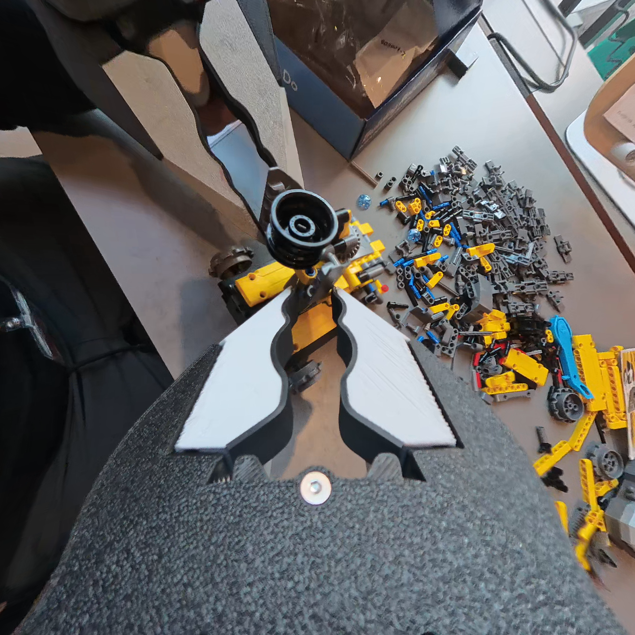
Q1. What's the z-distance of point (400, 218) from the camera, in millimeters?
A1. Around 311 millimeters.

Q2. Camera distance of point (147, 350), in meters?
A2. Around 0.379 meters.

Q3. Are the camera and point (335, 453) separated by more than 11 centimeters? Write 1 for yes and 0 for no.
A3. 1

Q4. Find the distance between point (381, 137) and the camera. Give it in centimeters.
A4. Around 32.6 centimeters.

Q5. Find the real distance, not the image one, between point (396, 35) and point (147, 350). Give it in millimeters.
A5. Around 473 millimeters.

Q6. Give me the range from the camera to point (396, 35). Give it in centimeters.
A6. Around 26.7 centimeters.

